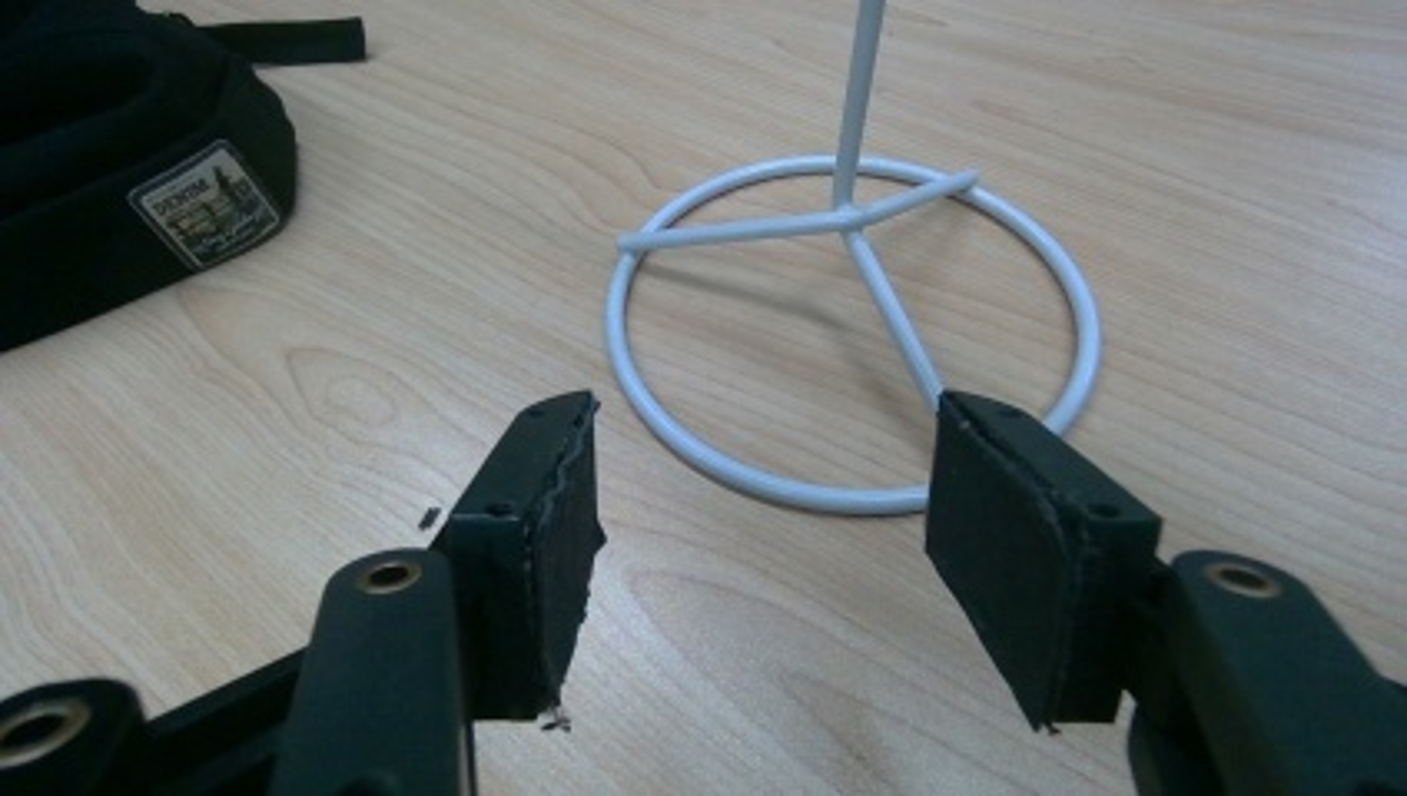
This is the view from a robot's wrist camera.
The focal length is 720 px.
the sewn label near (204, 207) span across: 1.2 in
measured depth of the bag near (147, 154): 8.2 in
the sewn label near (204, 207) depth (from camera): 8.6 in
